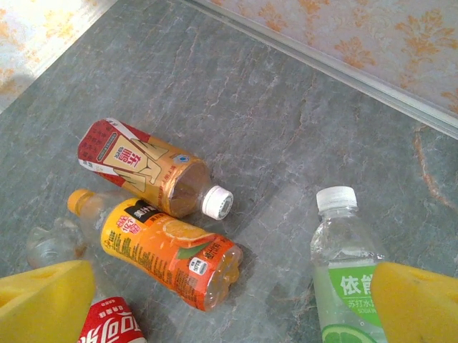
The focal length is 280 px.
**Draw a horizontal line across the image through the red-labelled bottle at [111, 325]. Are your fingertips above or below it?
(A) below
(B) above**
(B)

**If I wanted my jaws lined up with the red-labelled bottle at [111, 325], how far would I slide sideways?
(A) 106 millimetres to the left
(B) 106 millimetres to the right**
(A)

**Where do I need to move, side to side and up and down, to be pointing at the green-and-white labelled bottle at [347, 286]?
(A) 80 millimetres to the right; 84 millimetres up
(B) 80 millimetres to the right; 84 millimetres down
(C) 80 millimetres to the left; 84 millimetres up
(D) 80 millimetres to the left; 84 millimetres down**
(B)

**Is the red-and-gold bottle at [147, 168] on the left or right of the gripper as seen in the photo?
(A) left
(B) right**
(A)

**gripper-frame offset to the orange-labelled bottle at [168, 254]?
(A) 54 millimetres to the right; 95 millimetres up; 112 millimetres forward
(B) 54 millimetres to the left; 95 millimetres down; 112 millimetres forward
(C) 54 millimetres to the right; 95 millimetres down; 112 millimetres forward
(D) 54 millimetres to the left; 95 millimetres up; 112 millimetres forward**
(B)

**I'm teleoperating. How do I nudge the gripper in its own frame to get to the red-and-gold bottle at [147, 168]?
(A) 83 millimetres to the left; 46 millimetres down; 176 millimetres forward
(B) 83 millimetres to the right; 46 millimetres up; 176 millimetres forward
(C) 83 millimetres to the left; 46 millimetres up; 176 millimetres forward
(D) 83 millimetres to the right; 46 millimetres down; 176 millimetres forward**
(A)

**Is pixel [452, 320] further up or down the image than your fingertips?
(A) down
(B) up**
(A)

